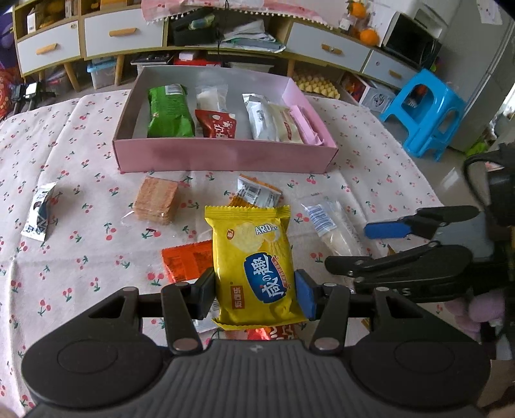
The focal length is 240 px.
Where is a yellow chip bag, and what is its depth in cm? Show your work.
Location: (251, 246)
Endpoints: (214, 268), (291, 262)
Apparent size = √((291 − 214)² + (268 − 262)²) = 77 px
Actual size ≈ 5.0 cm
Depth = focal length × actual size / apparent size = 240 × 5.0 / 77 = 15.6 cm
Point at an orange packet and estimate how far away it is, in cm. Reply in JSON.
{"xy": [186, 261], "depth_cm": 18.4}
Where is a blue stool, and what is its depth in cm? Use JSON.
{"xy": [442, 105], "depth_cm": 83.3}
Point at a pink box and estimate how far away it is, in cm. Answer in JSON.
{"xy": [138, 153], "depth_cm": 21.0}
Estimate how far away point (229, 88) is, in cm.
35.4
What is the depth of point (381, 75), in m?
1.07
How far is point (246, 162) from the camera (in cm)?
25.6
